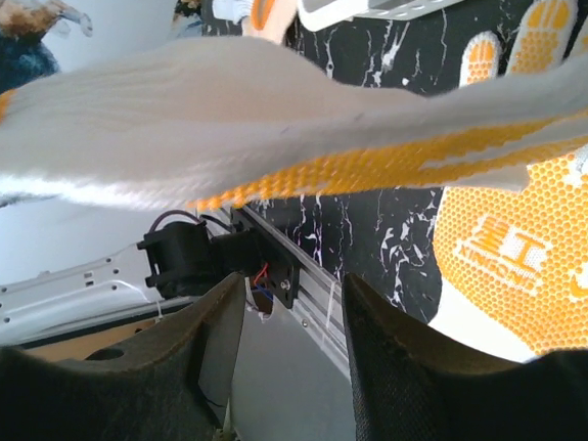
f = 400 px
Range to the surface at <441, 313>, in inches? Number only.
11.1
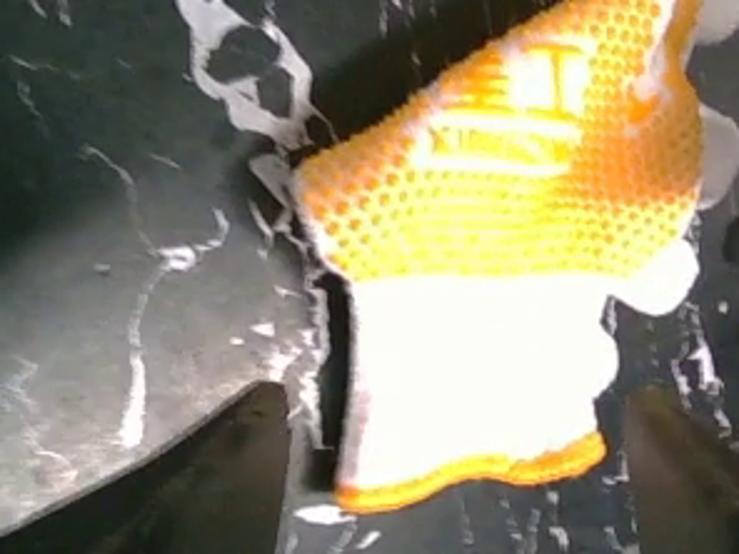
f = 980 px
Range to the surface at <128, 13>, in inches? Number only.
7.5
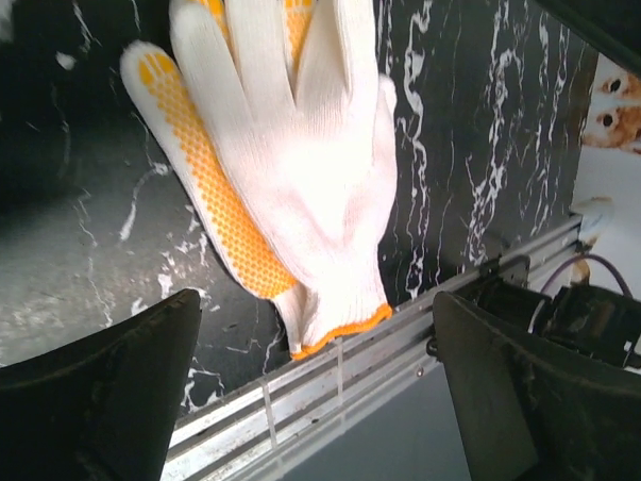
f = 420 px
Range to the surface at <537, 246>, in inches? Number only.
22.3
